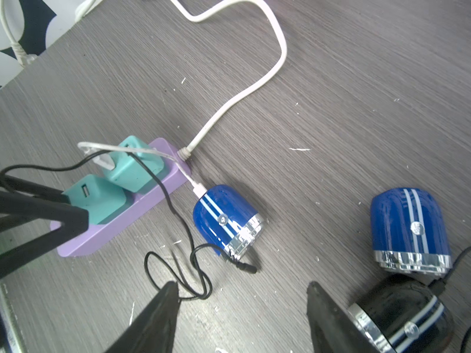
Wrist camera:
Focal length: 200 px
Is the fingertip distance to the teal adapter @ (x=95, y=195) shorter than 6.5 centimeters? no
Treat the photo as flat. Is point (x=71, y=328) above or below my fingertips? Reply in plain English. In the photo, point (x=71, y=328) is below the fingertips.
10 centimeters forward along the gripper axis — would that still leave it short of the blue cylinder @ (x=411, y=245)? no
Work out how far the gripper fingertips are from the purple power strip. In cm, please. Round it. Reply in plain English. 21 centimeters from the fingertips.
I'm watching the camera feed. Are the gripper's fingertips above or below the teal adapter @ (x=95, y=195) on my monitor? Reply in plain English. The gripper's fingertips appear below the teal adapter @ (x=95, y=195) in the frame.
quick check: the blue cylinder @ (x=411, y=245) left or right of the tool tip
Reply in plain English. Going by the photo, right.
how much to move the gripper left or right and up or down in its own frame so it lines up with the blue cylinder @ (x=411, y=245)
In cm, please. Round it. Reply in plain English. It's 13 centimeters right and 3 centimeters down in the gripper's frame.
